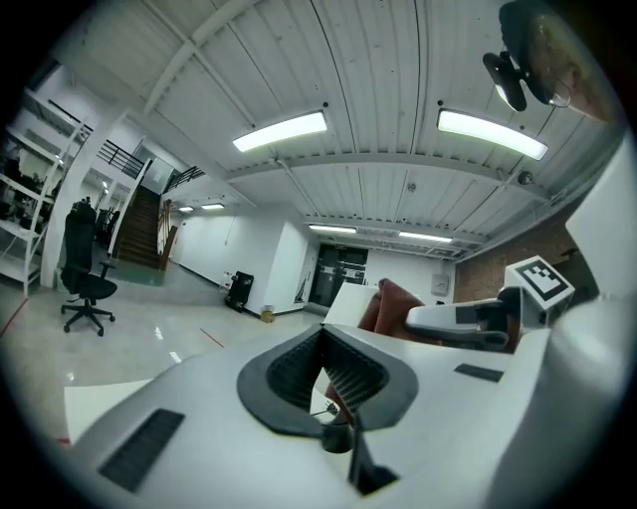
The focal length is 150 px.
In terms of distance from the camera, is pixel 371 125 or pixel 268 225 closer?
pixel 371 125

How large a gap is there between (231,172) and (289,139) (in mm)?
1642

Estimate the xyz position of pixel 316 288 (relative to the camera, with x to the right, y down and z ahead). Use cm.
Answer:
(-11.7, 133.4, 533.9)

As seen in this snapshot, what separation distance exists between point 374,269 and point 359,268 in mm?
507

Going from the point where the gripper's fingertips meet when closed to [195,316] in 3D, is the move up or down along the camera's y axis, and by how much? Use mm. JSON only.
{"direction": "down", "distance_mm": 1051}

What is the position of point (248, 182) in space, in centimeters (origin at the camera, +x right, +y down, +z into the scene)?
(-153.2, -151.2, 290.3)

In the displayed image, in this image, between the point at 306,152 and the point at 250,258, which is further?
the point at 250,258

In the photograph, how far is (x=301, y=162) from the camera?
2044mm

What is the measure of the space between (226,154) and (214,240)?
9.005 feet

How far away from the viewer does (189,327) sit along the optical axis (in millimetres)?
1622

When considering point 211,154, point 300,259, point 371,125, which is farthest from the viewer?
point 300,259

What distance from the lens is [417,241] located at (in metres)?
3.732

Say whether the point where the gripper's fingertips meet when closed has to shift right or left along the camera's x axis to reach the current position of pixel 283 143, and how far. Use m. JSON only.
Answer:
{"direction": "left", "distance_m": 0.524}

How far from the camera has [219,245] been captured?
3871 millimetres

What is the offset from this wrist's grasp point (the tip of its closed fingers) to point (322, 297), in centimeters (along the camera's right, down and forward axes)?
(12.5, 157.4, 508.8)

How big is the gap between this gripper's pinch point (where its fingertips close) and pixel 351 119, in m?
1.995

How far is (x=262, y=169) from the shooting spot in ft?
7.561

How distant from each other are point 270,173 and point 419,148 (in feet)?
7.289

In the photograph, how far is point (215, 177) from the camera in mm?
2498

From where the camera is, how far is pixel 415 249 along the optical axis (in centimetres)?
422.2

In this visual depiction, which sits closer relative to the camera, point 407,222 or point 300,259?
point 407,222

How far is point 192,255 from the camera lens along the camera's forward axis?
418.6 centimetres

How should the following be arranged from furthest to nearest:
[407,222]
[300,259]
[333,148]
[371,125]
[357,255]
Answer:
[357,255] → [300,259] → [407,222] → [333,148] → [371,125]

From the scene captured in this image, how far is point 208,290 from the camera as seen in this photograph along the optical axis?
287.1 centimetres

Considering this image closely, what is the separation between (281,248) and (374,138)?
278.4 centimetres

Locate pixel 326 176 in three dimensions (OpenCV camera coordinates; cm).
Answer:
(13.2, -129.8, 240.5)

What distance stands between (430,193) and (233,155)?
11.291 feet
